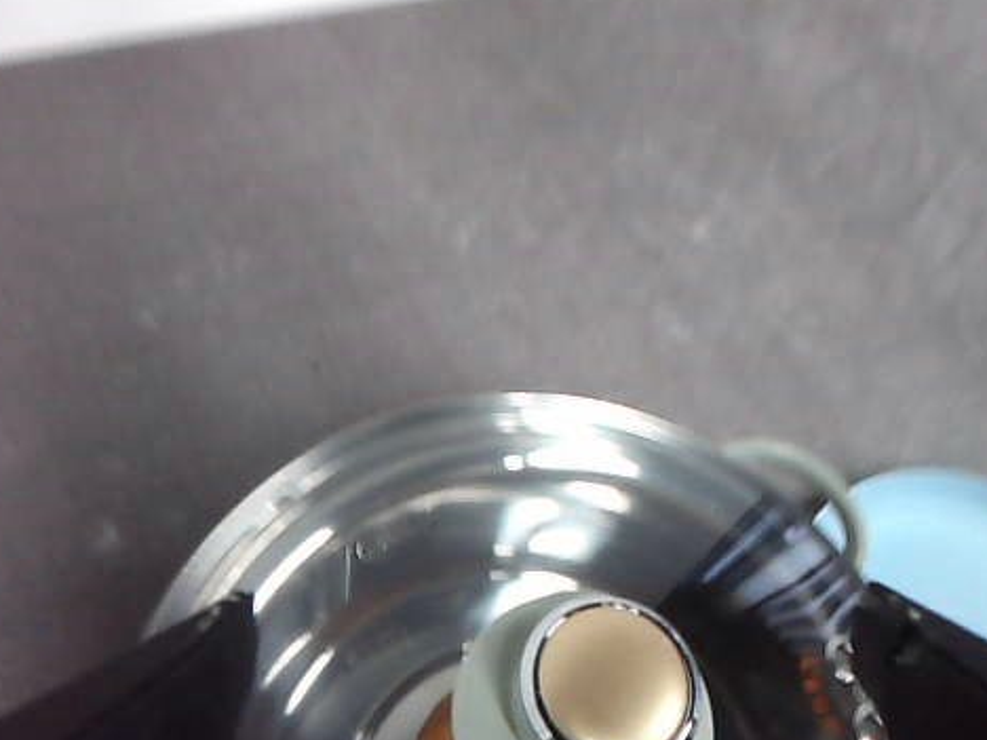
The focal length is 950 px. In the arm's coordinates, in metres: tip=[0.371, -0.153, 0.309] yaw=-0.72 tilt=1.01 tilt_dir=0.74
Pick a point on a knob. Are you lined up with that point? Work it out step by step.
Knob: pixel (585, 730)
Where the gripper would land if lowered vertically: below the image
Offset right in the image ≈ 0.023 m
Offset up in the image ≈ 0.023 m
Image right, in the arm's axes = (cos(yaw), sin(yaw)) = (cos(-0.72), sin(-0.72)) = (0.752, -0.659)
Image up, in the arm's axes = (-sin(yaw), cos(yaw)) = (0.659, 0.752)
Move = offset right × image right + offset up × image up = 0.023 × (0.752, -0.659) + 0.023 × (0.659, 0.752) = (0.032, 0.002) m
Goal = tip + move = (0.371, -0.153) + (0.032, 0.002) = (0.403, -0.151) m
Length of the move = √(0.032² + 0.002²) = 0.032 m
Lined up (within 0.02 m)? 0.032 ≥ 0.02, so no
